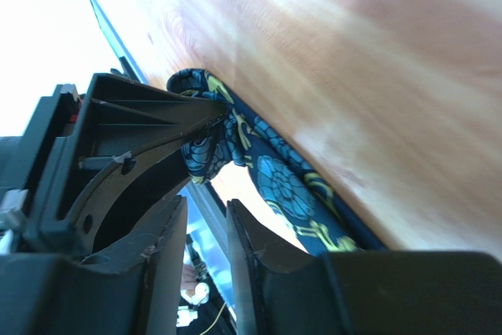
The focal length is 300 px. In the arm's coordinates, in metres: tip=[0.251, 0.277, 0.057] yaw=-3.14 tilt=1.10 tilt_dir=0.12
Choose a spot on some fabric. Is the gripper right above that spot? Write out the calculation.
Fabric: pixel (244, 142)
Where the gripper would land: (265, 172)
Offset right in the image ≈ -0.024 m
Offset up in the image ≈ -0.003 m
Image right, in the arm's axes = (cos(yaw), sin(yaw)) = (cos(-3.14), sin(-3.14)) = (-1.000, -0.002)
Image up, in the arm's axes = (-sin(yaw), cos(yaw)) = (0.002, -1.000)
Move = offset right × image right + offset up × image up = -0.024 × (-1.000, -0.002) + (-0.003) × (0.002, -1.000) = (0.024, 0.003) m
Target = tip + move = (0.251, 0.277) + (0.024, 0.003) = (0.275, 0.280) m
Length of the move = √(0.024² + 0.003²) = 0.024 m
Lined up (within 0.02 m)? 0.024 ≥ 0.02, so no
